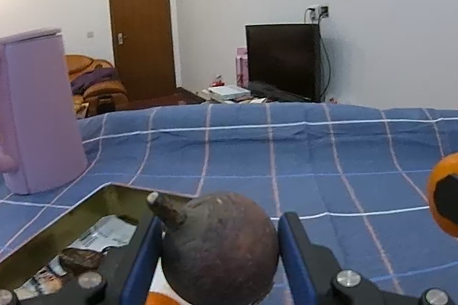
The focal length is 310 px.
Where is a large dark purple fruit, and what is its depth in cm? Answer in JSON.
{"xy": [221, 242], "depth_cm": 10.0}
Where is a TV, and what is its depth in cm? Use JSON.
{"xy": [282, 53], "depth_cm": 183.7}
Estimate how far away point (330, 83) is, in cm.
170.9
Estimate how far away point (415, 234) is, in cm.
24.5
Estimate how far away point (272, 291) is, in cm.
21.0
